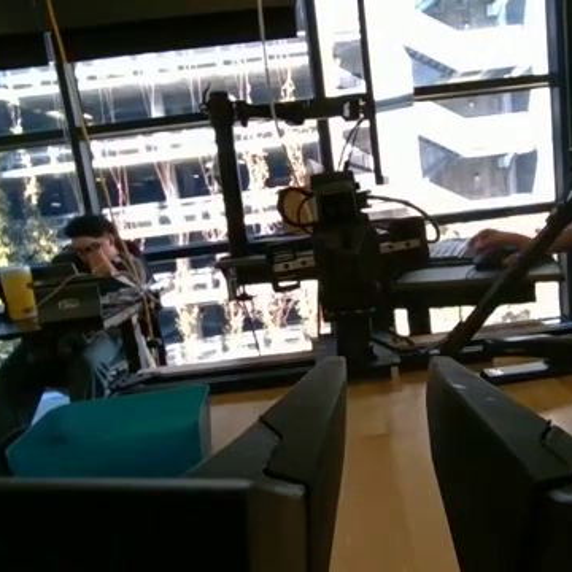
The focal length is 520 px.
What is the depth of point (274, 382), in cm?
78.9
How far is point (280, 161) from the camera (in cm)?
311.8
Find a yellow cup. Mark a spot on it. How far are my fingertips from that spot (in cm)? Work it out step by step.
Where the fingertips would meet: pixel (391, 381), depth ~ 11.0 cm
Yellow cup: pixel (15, 277), depth ~ 210.4 cm
Ahead = object depth - fingertip depth = 210.4 - 11.0 = 199.4 cm
Right of the fingertips ~ -136.3 cm
Down from the fingertips ~ -8.0 cm
Distance = sqrt(ahead**2 + right**2 + down**2) = sqrt(199.4**2 + (-136.3)**2 + (-8.0)**2) = 241.7 cm
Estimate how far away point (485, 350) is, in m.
0.75
